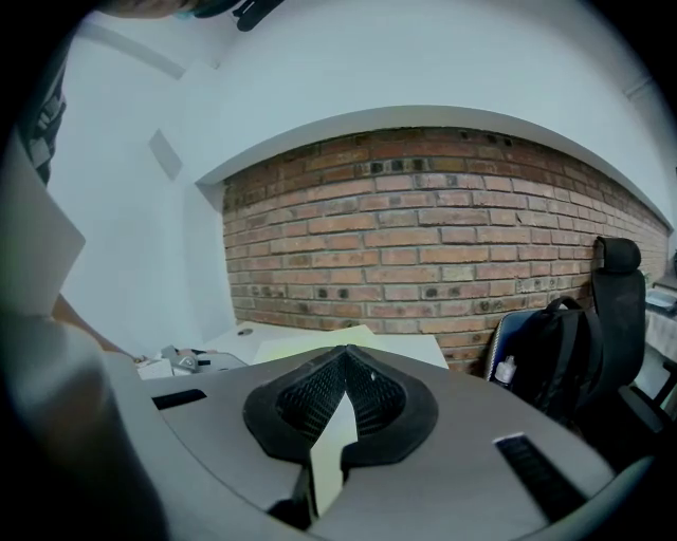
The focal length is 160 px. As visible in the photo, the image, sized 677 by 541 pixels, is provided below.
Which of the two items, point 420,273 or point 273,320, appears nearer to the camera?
point 420,273

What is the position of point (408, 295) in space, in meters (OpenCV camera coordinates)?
(0.213, 0.087, 0.490)

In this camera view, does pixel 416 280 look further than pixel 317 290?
No

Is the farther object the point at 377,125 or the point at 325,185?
the point at 325,185

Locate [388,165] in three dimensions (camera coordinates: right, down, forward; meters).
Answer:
(0.148, -0.334, 0.454)

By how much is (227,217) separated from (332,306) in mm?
652

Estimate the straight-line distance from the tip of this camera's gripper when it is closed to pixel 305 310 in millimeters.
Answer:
520

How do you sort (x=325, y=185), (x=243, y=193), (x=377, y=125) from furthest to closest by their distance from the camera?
(x=243, y=193) > (x=325, y=185) > (x=377, y=125)

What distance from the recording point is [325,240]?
54.1 cm

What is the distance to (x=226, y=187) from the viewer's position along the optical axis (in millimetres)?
640

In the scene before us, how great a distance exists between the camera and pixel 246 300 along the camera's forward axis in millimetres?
675

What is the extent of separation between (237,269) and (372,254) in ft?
2.015

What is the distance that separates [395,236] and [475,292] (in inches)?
12.88

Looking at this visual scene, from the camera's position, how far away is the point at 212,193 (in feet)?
1.976

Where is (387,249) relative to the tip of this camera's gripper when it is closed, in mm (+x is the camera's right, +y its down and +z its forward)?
(148, -112, 384)

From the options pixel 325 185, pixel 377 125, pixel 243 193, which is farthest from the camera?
pixel 243 193

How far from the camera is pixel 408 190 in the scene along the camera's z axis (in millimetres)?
454

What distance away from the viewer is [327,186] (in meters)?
0.515

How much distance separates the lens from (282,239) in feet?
1.916

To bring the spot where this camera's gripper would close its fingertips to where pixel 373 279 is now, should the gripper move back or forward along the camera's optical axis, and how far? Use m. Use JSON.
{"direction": "forward", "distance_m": 0.407}

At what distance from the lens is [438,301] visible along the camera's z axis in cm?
46.8

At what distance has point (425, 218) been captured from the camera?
44.7 centimetres

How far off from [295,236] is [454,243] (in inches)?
21.18

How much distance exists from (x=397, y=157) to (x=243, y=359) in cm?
80.7

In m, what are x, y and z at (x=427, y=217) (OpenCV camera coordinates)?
(0.261, -0.158, 0.445)

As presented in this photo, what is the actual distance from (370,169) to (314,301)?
19.69 inches

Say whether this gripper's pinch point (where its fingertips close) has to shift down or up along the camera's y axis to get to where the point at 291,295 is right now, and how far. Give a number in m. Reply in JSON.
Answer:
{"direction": "down", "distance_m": 0.052}
